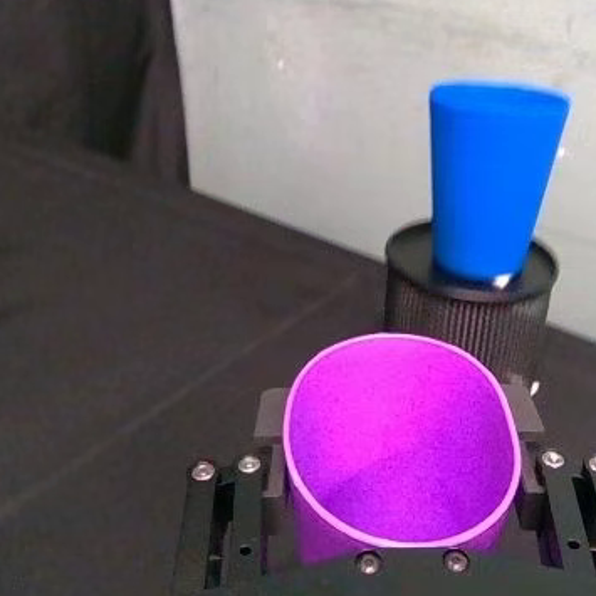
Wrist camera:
(1) From this photo, how wide is the blue cup at 494,131 (m)?
Solution: 0.050 m
(2) How do the blue cup at 494,131 and the purple cup at 402,442 compare, which is closer to the camera?
Solution: Going with the purple cup.
